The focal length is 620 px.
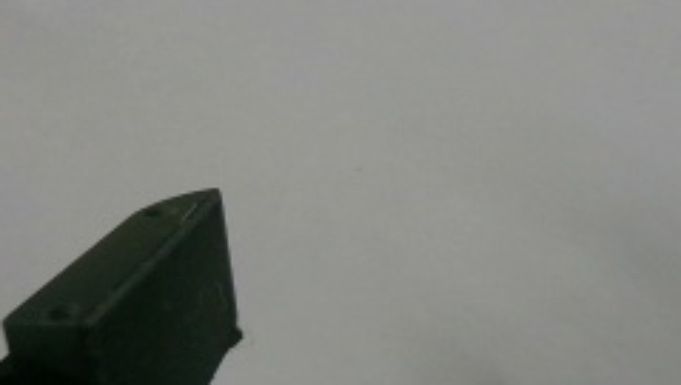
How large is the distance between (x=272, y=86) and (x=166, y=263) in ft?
0.567

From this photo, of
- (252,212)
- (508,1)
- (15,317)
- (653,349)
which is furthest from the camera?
(508,1)

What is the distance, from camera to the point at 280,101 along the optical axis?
24.2 cm

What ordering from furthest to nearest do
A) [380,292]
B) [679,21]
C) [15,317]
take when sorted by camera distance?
1. [679,21]
2. [380,292]
3. [15,317]

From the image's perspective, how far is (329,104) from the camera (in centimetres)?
23.6

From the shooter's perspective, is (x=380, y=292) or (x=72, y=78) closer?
(x=380, y=292)

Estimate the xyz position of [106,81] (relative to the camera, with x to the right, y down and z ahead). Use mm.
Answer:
(-93, -45, 273)

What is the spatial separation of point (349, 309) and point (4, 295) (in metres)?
0.108

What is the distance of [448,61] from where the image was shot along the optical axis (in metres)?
0.239

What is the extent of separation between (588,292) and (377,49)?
0.136 meters

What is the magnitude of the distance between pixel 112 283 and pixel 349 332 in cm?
10.1

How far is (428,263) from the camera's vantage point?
178 millimetres

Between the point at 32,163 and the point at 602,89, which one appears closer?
the point at 602,89

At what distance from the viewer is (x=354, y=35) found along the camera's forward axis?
10.34 inches

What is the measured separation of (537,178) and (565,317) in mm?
51

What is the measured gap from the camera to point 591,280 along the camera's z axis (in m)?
0.162

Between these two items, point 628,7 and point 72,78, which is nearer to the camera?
point 628,7

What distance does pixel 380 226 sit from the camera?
7.51 inches

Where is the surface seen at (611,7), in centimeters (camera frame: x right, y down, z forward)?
(11.0, -7.6, 24.2)

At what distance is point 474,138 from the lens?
0.208m

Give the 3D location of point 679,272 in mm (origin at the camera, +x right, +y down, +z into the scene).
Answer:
(93, 22, 157)

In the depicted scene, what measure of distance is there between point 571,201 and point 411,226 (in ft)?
0.162

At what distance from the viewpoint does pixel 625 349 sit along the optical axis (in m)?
0.146
